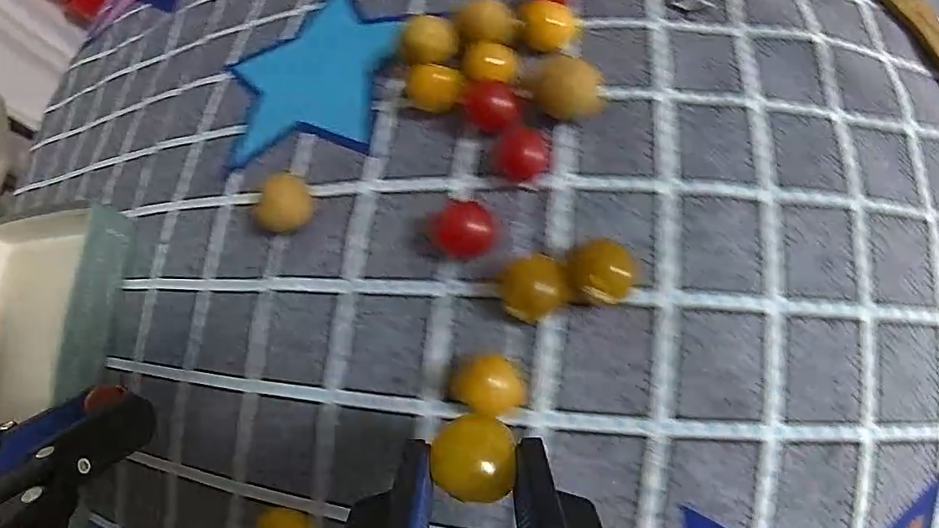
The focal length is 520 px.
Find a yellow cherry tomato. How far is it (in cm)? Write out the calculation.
Pixel: (474, 448)
Edge pixels: (472, 414), (472, 501)
Size in pixels = 501 - 414 = 87 px
True size ≈ 2.2 cm
Depth = focal length · true size / size in pixels = 520 · 2.2 / 87 = 13.1 cm
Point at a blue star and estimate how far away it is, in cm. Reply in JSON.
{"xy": [312, 81], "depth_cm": 23.4}
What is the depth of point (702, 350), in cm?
16.1
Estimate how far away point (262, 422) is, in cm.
19.5
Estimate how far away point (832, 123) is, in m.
0.163
